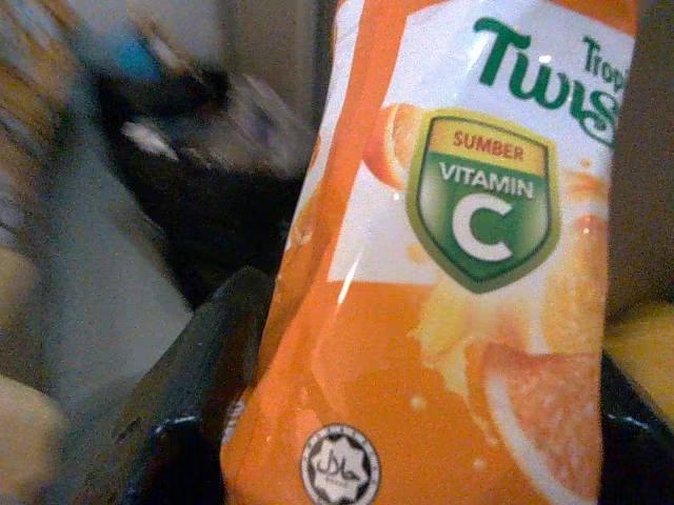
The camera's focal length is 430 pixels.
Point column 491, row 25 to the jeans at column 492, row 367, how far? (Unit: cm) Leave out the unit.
No jeans visible
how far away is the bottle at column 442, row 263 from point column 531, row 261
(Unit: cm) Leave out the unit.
1.3
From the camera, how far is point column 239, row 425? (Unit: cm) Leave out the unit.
6.0
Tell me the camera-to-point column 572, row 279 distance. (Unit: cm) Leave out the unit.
6.1
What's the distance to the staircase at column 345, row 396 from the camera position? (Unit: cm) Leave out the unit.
Can't see any staircase
